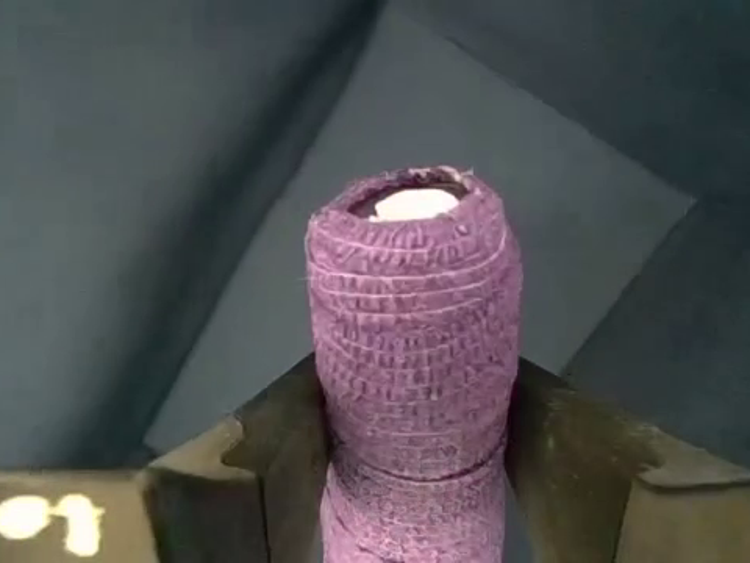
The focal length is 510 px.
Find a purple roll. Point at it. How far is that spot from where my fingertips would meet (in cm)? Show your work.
Where the fingertips would meet: pixel (417, 375), depth: about 11.0 cm
Purple roll: pixel (411, 313), depth: about 7.7 cm
Ahead = object depth - fingertip depth = 7.7 - 11.0 = -3.3 cm
Right of the fingertips: about -0.4 cm
Down from the fingertips: about -1.5 cm
Distance = sqrt(ahead^2 + right^2 + down^2) = sqrt((-3.3)^2 + (-0.4)^2 + (-1.5)^2) = 3.6 cm
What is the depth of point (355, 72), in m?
0.29
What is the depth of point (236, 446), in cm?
6.5
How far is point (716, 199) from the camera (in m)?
0.25
